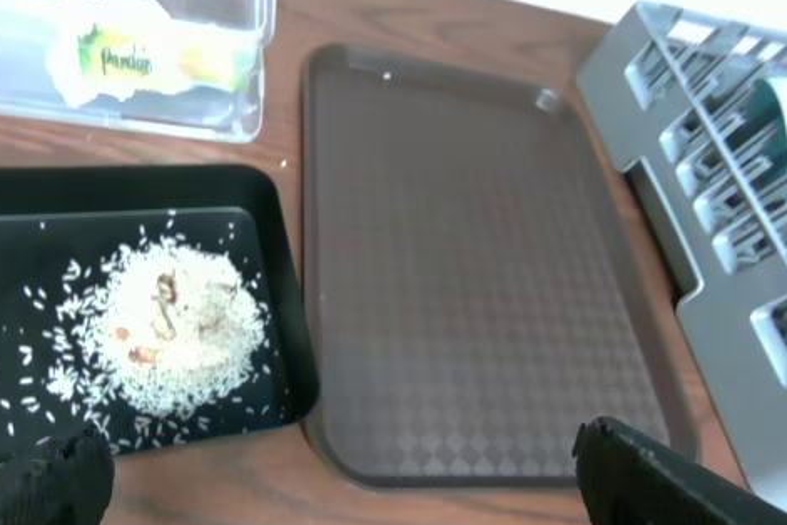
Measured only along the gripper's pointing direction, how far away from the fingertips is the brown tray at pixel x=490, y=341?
275 mm
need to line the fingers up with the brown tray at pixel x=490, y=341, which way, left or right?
right
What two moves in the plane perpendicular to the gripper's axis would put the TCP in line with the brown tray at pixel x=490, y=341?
right: 116 mm; down: 169 mm
